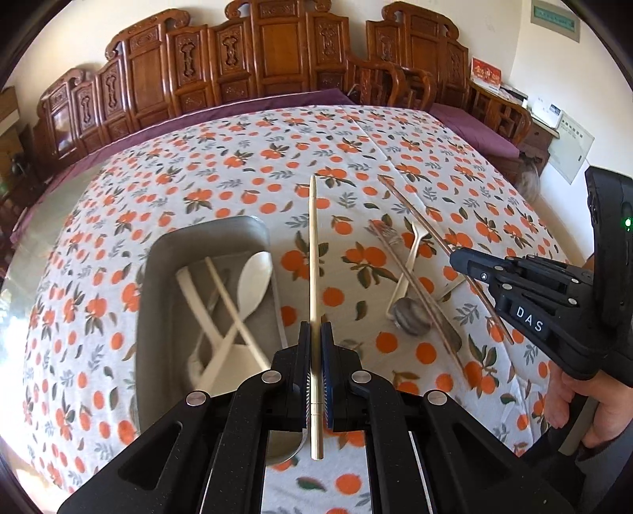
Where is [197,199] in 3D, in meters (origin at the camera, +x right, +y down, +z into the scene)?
(-0.176, -0.103, 0.321)

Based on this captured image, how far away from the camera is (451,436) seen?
0.047m

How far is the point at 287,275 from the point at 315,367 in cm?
15.0

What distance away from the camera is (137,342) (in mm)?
146

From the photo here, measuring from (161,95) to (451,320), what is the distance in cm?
145.2

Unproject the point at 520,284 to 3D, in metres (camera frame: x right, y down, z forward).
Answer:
(0.130, 0.010, 0.114)

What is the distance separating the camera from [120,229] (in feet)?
0.957

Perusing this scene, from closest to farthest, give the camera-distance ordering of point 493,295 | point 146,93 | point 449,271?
point 493,295 < point 449,271 < point 146,93

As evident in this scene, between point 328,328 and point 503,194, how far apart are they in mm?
474

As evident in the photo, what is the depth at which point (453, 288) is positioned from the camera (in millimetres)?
240

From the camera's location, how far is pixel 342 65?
91.0 centimetres

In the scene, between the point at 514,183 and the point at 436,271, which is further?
the point at 514,183

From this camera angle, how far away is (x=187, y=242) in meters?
0.226

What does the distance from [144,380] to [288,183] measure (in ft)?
0.995

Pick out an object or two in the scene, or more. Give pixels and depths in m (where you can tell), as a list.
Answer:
- metal fork (386, 237): 0.278 m
- grey tray (152, 301): 0.187 m
- cream spoon (253, 285): 0.221 m
- light bamboo chopstick (313, 253)
- metal spoon (410, 316): 0.219 m

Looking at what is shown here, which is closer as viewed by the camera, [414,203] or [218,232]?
[218,232]

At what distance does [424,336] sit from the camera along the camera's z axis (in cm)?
21.0

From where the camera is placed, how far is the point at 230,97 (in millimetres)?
937
